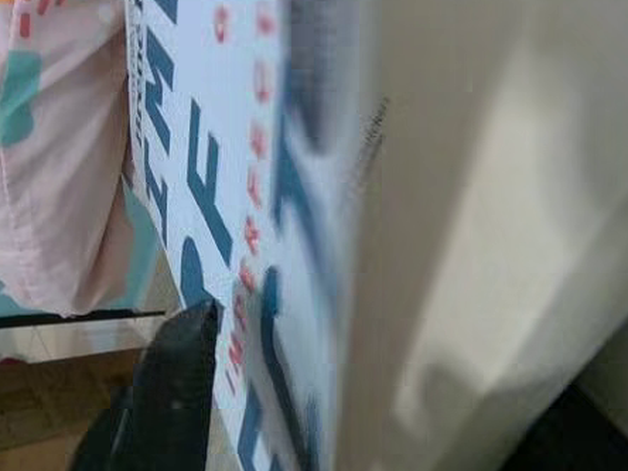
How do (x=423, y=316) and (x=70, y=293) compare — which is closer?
(x=423, y=316)

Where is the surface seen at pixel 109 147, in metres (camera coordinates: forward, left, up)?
(0.338, 0.121, 0.052)

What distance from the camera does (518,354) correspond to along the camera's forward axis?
66 mm

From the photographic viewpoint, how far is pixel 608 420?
76mm

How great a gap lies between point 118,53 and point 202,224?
204 millimetres

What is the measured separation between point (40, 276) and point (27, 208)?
46 mm

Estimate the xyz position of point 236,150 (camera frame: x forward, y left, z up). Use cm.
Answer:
(11.7, 1.6, 1.7)

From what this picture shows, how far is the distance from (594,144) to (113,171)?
1.088ft

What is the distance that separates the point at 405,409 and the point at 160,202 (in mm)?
156

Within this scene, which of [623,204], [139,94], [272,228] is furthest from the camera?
[139,94]

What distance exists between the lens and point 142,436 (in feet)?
0.234

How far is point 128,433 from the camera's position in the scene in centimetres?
7.2

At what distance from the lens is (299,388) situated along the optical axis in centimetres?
9.7

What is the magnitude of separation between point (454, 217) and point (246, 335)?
0.064 meters

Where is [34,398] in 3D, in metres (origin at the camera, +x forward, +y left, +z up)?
(0.931, 0.461, -0.269)

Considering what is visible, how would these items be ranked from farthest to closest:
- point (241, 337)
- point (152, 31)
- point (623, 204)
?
point (152, 31) → point (241, 337) → point (623, 204)

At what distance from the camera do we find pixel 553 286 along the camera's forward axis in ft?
0.202

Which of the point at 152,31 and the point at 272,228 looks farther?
the point at 152,31

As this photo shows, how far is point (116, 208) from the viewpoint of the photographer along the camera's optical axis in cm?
37.1

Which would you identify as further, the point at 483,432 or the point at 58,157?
the point at 58,157

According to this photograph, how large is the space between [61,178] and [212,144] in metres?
0.214

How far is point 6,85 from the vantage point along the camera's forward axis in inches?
10.78

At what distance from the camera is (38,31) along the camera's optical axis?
272 millimetres
